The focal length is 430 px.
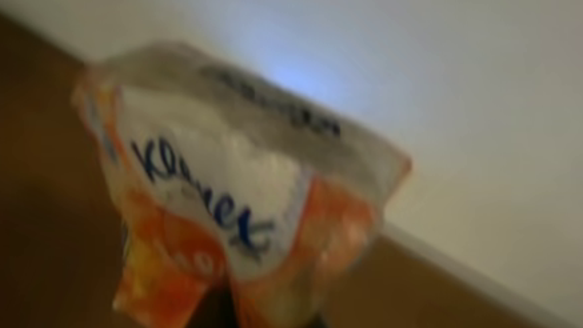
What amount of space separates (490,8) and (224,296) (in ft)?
0.902

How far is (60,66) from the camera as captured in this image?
0.478 meters

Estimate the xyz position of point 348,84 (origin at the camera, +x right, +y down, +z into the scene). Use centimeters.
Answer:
(4.8, -6.8, 37.7)

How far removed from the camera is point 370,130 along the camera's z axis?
408mm

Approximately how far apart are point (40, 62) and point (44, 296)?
0.268m

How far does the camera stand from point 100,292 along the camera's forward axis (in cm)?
38.5

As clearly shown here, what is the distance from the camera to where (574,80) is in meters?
0.303

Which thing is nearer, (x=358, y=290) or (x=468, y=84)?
(x=468, y=84)

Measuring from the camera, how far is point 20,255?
37.4 centimetres

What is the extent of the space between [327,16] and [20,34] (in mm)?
380

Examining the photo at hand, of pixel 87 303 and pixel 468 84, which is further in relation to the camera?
pixel 87 303

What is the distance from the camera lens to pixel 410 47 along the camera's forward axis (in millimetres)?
328

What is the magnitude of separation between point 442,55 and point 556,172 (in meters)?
0.140

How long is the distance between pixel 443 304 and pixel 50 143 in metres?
0.466

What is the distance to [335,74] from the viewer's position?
374 millimetres

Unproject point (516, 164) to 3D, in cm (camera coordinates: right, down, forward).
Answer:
(18.5, 0.0, 37.6)

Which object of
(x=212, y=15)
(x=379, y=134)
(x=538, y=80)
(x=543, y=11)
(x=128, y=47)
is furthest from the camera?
(x=128, y=47)

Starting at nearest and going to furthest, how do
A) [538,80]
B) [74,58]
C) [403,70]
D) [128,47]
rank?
[538,80]
[403,70]
[128,47]
[74,58]

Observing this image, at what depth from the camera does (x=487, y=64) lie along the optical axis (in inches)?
12.46

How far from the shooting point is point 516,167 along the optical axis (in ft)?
1.241

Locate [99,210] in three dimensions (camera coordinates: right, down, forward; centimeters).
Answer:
(-19.3, 4.6, 41.8)

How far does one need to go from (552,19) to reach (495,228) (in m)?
0.233

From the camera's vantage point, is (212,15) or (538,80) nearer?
(538,80)
